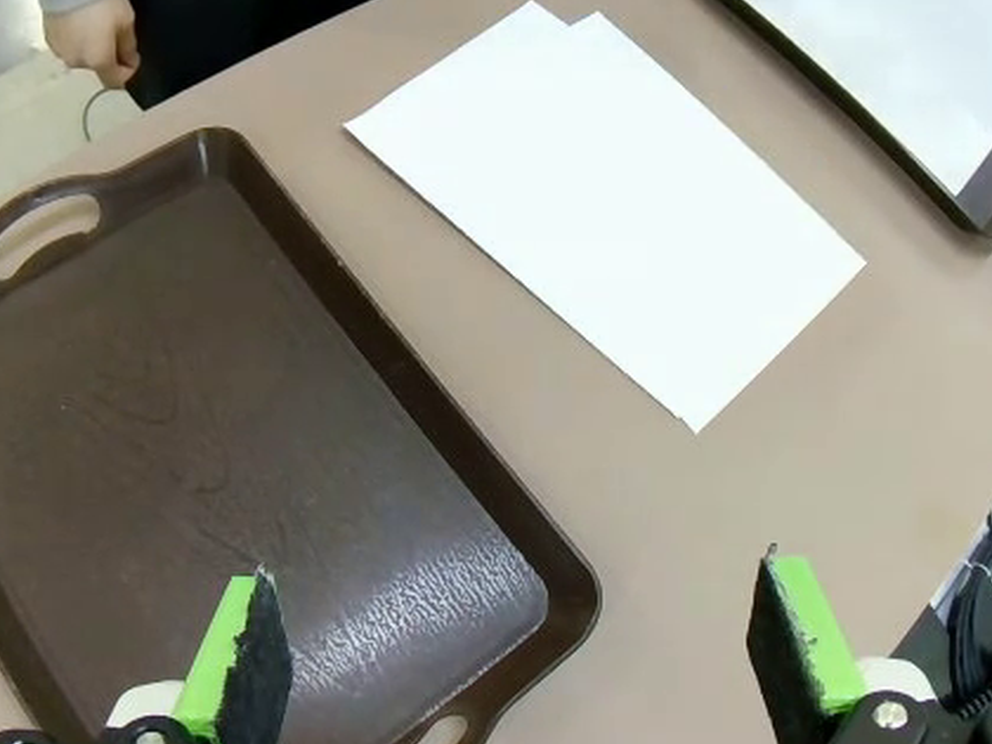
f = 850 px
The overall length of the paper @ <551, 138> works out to 32.2 cm.
